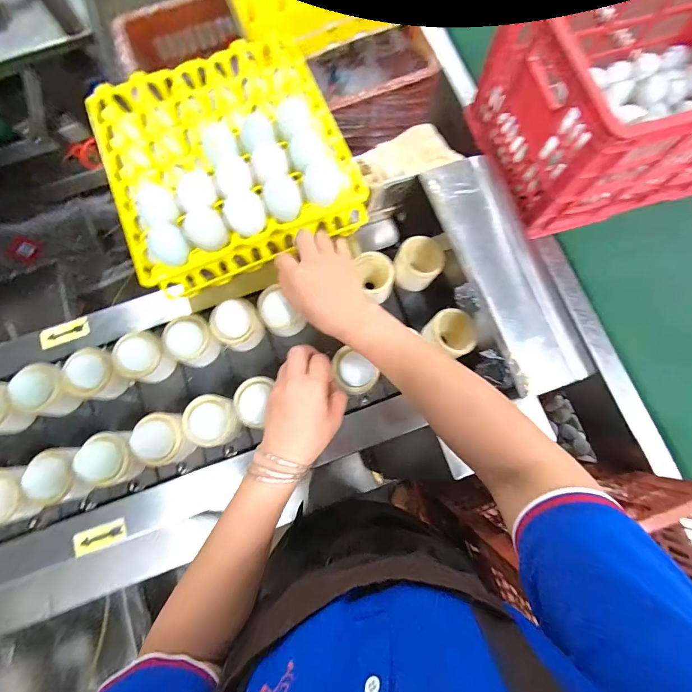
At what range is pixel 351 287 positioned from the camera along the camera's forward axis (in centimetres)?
39.6

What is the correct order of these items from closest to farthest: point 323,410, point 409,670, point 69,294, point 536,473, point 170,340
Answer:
1. point 409,670
2. point 536,473
3. point 323,410
4. point 170,340
5. point 69,294

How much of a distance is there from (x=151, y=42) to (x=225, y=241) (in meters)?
0.47

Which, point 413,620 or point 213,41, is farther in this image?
point 213,41

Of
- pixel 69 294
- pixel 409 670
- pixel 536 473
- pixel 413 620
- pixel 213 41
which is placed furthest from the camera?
pixel 69 294

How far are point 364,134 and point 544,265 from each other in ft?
1.30

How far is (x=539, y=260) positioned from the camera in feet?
2.13

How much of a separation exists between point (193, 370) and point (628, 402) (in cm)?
68.1

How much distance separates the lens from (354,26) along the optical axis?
1.844 feet

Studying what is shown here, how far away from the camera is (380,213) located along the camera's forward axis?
0.52 metres

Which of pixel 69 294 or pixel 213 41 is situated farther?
pixel 69 294

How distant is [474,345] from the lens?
1.486 feet

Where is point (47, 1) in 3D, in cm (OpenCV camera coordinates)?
(-72.1, -83.0, 87.6)

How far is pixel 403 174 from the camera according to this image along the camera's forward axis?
480 millimetres

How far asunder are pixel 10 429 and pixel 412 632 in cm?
52.5

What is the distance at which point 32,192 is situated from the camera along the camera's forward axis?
4.342 feet

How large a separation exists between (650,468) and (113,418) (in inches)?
31.95

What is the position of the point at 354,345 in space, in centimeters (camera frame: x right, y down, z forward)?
(0.9, -0.1, 37.4)

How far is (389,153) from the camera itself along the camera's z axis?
527 mm

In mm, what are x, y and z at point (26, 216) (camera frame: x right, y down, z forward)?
(-1194, -485, 1355)

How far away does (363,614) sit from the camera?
0.25 metres

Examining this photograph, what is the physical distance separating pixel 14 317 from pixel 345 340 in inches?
53.14

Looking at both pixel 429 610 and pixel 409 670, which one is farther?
pixel 429 610
